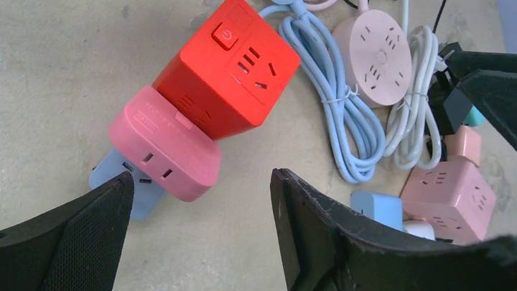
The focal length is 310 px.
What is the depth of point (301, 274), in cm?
9.7
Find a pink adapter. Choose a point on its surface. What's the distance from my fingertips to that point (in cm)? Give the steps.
Where the fingertips would meet: at (206, 174), depth ≈ 14.8 cm
Pink adapter: at (158, 139), depth ≈ 15.9 cm
Forward = object depth − fingertip depth = 15.9 − 14.8 = 1.1 cm
Right of the fingertips ≈ -2.5 cm
Down from the fingertips ≈ -1.6 cm
Distance = √(forward² + right² + down²) = √(1.1² + (-2.5)² + (-1.6)²) = 3.2 cm
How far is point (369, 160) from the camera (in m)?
0.30
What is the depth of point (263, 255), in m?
0.26
